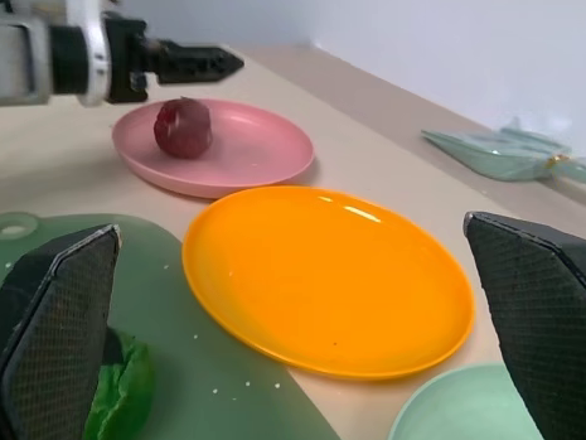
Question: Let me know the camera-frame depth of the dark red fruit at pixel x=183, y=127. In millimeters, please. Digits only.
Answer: 452

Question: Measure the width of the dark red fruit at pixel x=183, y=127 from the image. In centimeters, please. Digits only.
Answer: 5.4

